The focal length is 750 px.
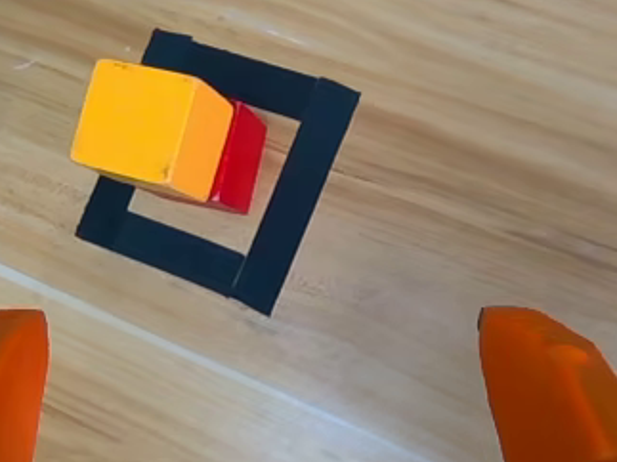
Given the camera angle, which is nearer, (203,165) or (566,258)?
(203,165)

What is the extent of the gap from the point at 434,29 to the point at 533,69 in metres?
0.043

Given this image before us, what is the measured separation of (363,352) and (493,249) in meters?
0.066

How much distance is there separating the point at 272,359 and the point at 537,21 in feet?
0.569

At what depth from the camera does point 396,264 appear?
31.2cm

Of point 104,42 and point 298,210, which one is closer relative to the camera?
point 298,210

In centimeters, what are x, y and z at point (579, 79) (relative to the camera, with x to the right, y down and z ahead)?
(10.5, -5.8, 30.8)

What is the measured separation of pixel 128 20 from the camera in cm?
35.2

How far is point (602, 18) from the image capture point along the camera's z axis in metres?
0.309

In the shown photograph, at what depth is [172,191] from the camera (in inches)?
10.66

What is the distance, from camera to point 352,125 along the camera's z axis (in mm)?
323

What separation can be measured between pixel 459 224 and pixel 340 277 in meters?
0.052

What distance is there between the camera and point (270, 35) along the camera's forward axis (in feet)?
1.103

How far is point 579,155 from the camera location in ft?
0.996

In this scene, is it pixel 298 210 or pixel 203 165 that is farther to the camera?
pixel 298 210

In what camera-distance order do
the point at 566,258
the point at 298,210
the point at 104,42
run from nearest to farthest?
the point at 566,258 → the point at 298,210 → the point at 104,42

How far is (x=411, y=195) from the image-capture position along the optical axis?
12.38 inches

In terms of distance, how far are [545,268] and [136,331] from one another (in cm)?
17.4

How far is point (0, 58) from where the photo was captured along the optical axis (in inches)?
14.33

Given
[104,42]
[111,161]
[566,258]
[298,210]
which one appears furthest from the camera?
[104,42]

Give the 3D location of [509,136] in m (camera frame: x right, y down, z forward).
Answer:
(0.079, -0.037, 0.310)

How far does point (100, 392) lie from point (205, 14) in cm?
17.8

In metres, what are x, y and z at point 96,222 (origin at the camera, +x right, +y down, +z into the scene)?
(-0.099, -0.004, 0.342)
